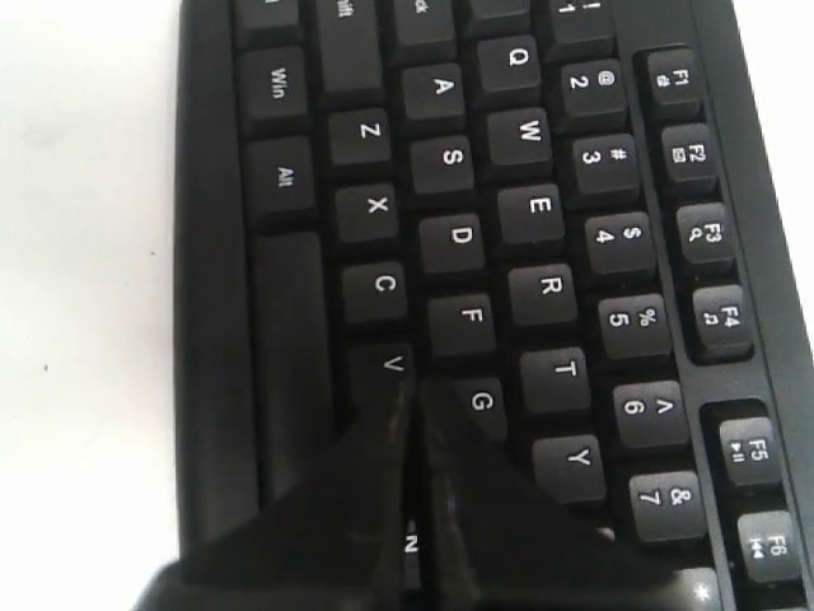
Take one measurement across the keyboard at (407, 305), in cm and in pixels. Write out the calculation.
Physical size ≈ 14.4 cm
Endpoints: (176, 305), (798, 305)
Size in pixels = 798 − 176 = 622 px
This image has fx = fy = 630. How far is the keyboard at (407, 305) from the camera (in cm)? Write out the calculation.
Depth = focal length × physical size / size in pixels = 630 × 14.4 / 622 = 14.6 cm
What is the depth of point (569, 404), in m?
0.137
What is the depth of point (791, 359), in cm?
14.0
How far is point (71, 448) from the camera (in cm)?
15.9
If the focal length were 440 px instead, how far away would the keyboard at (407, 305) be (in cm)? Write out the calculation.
Depth = focal length × physical size / size in pixels = 440 × 14.4 / 622 = 10.2 cm
